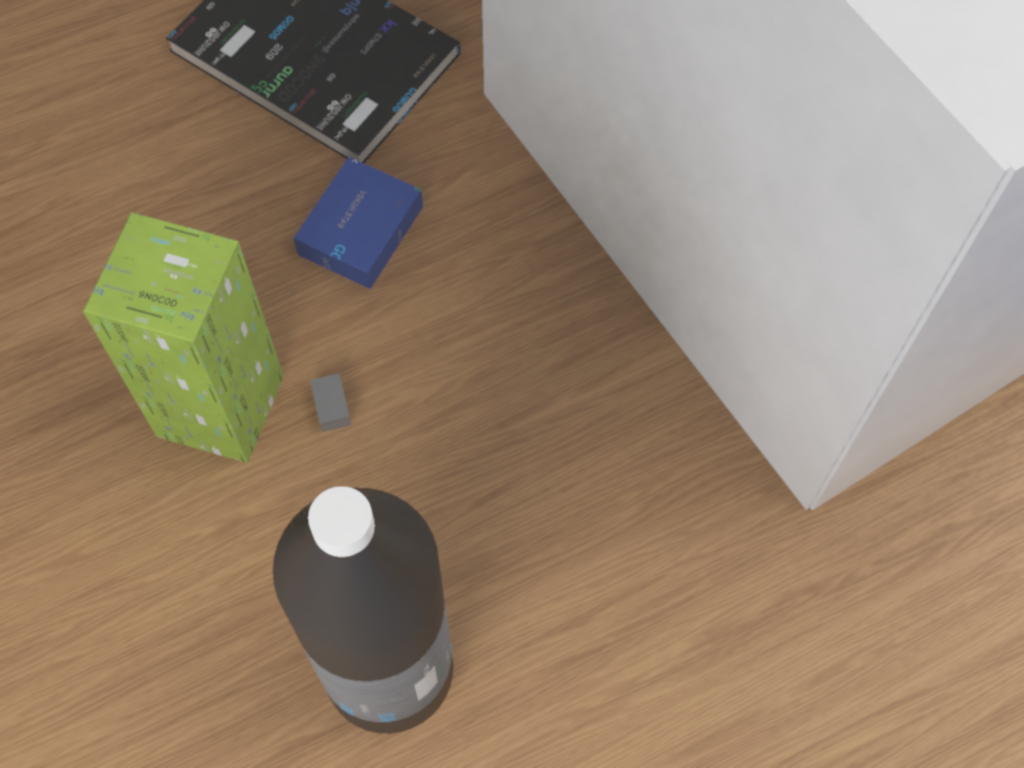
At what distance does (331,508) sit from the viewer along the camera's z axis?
2.189ft

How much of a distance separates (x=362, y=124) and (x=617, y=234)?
0.756 ft

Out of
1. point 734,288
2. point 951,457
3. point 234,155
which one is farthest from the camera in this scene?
point 234,155

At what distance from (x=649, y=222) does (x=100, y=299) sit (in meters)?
0.38

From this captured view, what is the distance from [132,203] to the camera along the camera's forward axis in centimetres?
110.2

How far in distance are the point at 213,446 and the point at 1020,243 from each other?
566 mm

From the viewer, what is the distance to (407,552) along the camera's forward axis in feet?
2.33

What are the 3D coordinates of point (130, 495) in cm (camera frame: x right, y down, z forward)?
(-27.4, 8.0, 99.9)

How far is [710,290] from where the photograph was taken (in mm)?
947

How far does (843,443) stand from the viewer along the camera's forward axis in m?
0.89

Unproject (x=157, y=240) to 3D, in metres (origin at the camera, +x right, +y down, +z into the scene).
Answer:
(-0.218, -0.088, 0.859)

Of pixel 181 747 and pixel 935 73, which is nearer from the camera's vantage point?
pixel 935 73

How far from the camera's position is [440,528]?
99.0 cm

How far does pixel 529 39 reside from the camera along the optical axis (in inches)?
39.42

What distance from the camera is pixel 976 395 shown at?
1002mm

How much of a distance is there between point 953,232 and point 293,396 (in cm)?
53.2

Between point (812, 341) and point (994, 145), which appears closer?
point (994, 145)
